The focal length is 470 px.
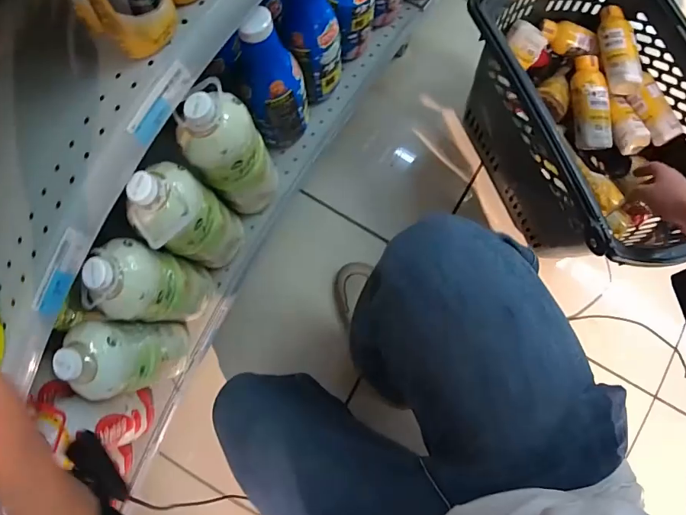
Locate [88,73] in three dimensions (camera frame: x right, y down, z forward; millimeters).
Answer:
(-258, -173, 387)

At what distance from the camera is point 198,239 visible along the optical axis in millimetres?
531

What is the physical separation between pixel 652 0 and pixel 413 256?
0.628 m

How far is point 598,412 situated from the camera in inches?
15.53

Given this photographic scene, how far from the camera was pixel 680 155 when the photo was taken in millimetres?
652

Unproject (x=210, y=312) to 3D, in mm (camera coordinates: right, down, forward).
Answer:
(-203, 81, 695)

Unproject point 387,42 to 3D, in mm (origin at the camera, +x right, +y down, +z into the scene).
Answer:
(65, -376, 765)

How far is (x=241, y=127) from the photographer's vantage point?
48.6 cm

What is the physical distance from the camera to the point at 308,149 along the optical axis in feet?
2.419

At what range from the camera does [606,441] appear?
0.406 metres

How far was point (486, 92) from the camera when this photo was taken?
80.4 centimetres

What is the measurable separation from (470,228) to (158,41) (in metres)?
0.324

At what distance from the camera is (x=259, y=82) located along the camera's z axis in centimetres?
54.6

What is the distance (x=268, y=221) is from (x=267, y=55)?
294mm

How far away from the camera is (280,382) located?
2.193 ft
